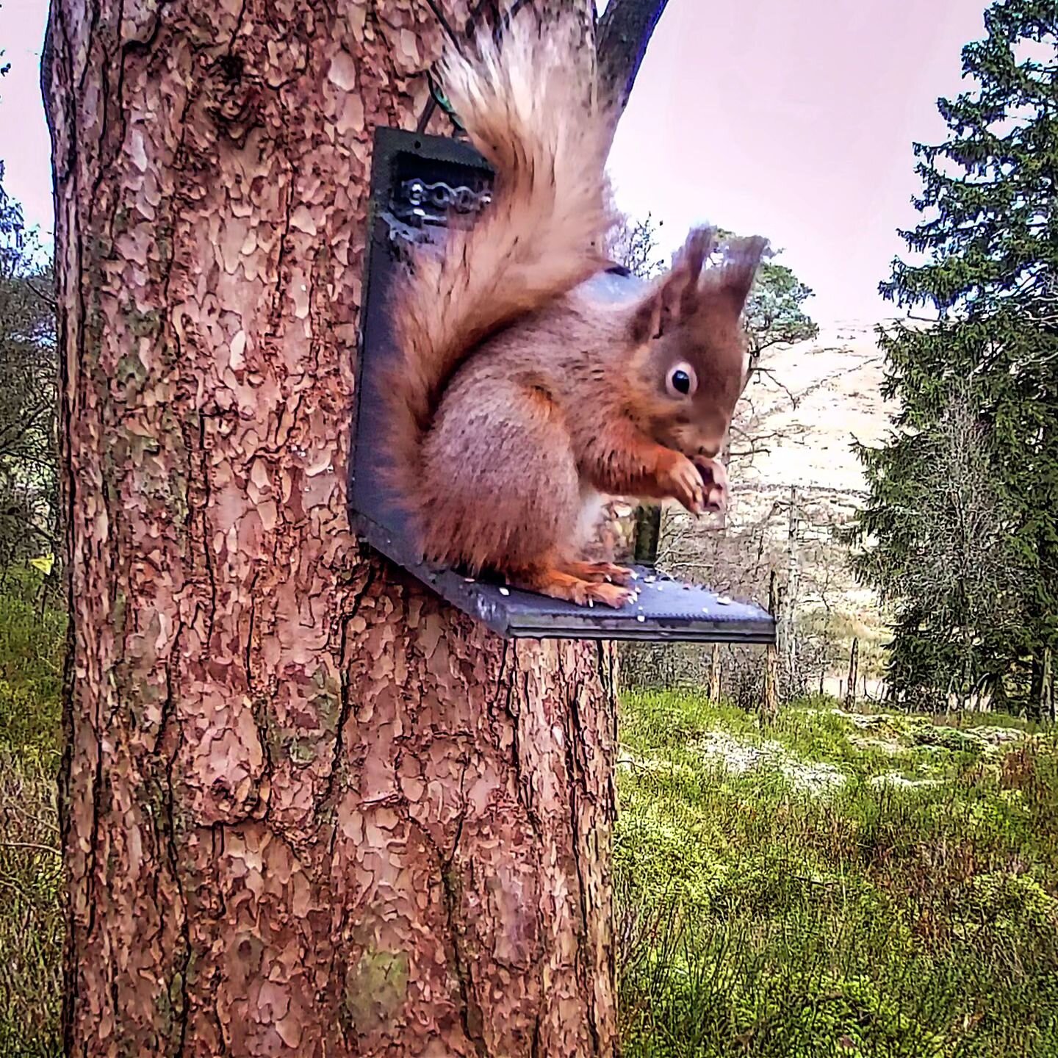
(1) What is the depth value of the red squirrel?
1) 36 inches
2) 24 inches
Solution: 2) 24 inches
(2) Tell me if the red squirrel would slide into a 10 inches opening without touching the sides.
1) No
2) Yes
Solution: 2) Yes
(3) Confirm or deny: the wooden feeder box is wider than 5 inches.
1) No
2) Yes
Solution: 2) Yes
